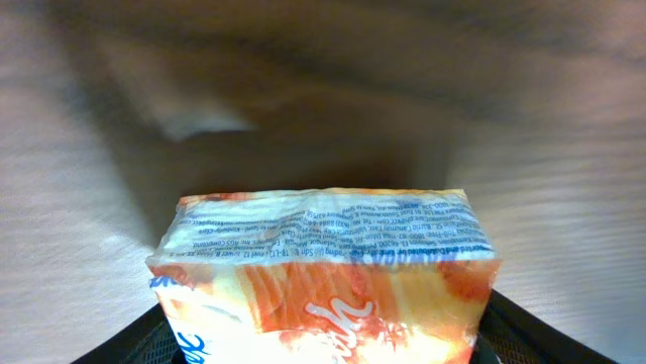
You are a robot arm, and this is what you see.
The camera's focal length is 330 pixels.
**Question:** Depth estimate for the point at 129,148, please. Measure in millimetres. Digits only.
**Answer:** 78

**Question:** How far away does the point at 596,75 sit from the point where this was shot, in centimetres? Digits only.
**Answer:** 8.8

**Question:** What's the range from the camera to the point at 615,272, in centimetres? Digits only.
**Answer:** 14.1

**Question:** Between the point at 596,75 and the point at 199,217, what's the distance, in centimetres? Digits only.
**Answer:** 10.9

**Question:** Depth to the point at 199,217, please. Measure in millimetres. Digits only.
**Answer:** 72

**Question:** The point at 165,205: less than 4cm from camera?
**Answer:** No.

